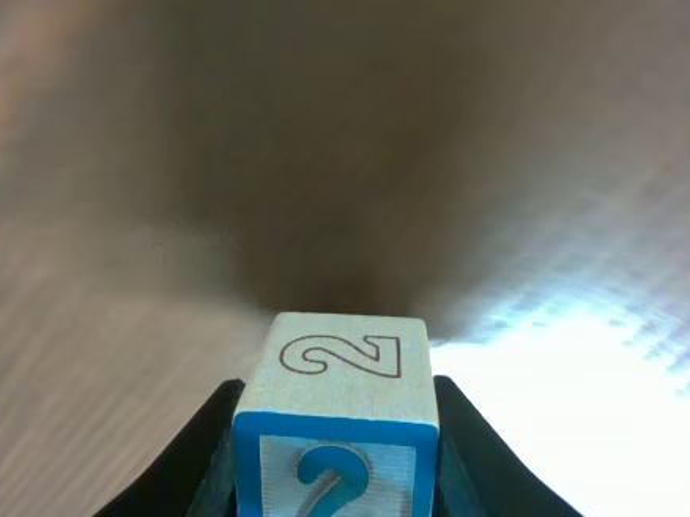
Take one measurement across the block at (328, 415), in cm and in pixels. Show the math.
Physical size ~ 2.9 cm
Edges: (235, 415), (437, 415)
Apparent size = 437 - 235 = 202 px
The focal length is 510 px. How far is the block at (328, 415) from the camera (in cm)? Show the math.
Depth = focal length * physical size / apparent size = 510 * 2.9 / 202 = 7.3 cm
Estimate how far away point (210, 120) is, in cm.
10.9
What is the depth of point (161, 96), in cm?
11.0
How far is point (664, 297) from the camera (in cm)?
10.1
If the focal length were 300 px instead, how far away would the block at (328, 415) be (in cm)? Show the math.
Depth = focal length * physical size / apparent size = 300 * 2.9 / 202 = 4.3 cm
